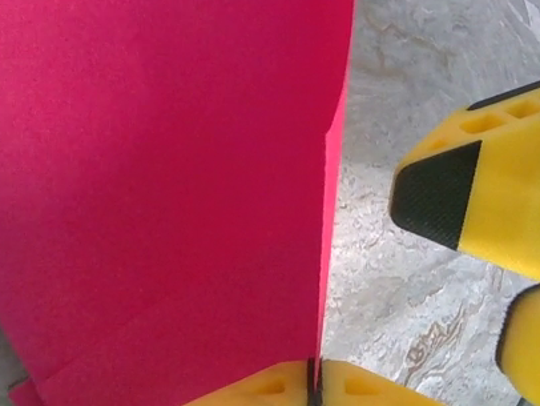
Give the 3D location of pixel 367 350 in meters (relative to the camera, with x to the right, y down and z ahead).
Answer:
(0.032, 0.049, 0.172)

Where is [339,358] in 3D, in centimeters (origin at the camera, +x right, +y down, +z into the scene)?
(2.2, 4.8, 16.0)

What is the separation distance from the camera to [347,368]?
0.085m

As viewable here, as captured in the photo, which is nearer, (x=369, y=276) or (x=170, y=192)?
(x=170, y=192)

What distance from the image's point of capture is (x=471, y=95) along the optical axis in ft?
0.766

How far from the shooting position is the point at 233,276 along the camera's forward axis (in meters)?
0.125

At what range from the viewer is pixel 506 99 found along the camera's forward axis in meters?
0.139

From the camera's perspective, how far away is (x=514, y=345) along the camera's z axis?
0.074m

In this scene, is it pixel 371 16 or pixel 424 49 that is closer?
pixel 371 16

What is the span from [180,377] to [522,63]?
0.263 m

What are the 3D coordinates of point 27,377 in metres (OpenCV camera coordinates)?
(-0.042, 0.031, 0.094)

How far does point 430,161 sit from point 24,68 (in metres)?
0.086

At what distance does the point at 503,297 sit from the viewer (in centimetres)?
26.4

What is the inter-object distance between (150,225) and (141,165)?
1.2 cm

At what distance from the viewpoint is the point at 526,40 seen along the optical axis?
0.291m

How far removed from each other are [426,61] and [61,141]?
0.151 meters

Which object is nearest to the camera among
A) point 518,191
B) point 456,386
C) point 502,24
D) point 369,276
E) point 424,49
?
point 518,191

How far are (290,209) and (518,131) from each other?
0.195ft

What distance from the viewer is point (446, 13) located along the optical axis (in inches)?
8.45

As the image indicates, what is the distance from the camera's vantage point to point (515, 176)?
0.125 m

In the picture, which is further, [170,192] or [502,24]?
[502,24]

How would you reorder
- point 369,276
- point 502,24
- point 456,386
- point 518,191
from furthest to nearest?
point 502,24 > point 456,386 > point 369,276 > point 518,191
